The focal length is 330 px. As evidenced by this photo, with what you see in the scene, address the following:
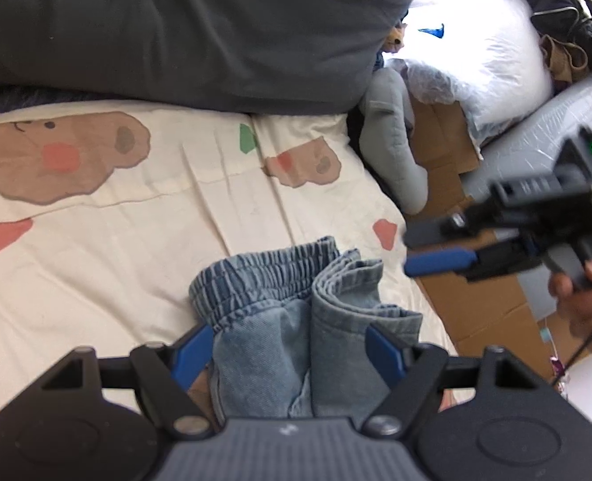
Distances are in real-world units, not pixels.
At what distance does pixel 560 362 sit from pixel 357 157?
0.73 m

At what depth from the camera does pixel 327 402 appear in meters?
0.24

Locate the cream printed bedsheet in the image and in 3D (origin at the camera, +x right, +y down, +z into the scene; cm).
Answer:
[114,258], at (-13.5, 1.3, 21.9)

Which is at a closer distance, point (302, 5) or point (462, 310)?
point (302, 5)

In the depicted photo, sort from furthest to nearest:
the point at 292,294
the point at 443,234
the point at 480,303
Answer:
the point at 480,303, the point at 292,294, the point at 443,234

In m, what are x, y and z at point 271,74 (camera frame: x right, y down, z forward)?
(-0.032, -0.218, 0.393)

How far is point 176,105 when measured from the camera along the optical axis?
0.36 m

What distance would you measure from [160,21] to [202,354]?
0.989 ft

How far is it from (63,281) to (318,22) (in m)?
0.41

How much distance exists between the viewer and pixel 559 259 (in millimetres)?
191

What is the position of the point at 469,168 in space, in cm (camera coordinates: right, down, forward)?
(40.0, -16.5, 67.2)

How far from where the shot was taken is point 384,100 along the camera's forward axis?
52.9 centimetres

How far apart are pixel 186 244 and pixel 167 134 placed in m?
0.14

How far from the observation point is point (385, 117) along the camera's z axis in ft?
1.74

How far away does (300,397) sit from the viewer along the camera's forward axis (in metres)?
0.23

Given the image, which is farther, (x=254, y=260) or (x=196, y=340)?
(x=254, y=260)

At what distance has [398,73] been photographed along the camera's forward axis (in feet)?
1.93

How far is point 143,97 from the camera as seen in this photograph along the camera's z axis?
31.6 centimetres
